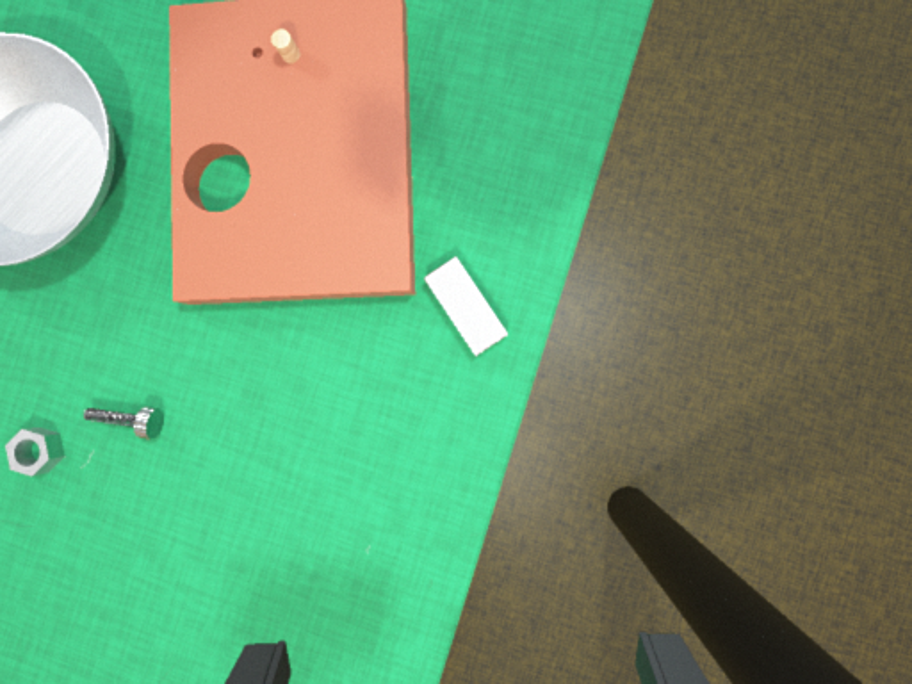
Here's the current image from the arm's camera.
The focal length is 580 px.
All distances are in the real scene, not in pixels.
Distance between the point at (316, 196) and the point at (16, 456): 24.6 cm
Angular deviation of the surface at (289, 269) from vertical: 90 deg
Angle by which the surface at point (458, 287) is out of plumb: 90 deg
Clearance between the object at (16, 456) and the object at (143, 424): 2.6 cm
